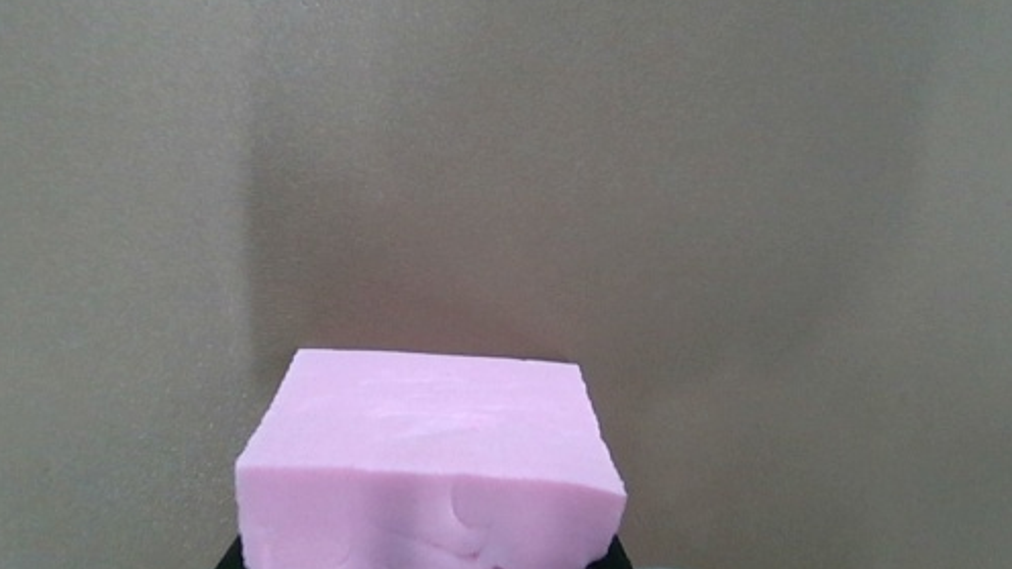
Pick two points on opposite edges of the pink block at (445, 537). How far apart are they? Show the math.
Actual size ≈ 5.6 cm
Endpoints: (243, 537), (611, 537)
Size in the image = 611 − 243 = 368 px
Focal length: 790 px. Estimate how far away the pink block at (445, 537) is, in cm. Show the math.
Depth = focal length × actual size ÷ size in the image = 790 × 5.6 ÷ 368 = 12.0 cm
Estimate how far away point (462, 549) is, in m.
0.119
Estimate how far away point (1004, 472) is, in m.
0.190
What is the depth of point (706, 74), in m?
0.172
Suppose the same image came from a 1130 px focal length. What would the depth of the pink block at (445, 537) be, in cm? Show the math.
Depth = focal length × actual size ÷ size in the image = 1130 × 5.6 ÷ 368 = 17.2 cm
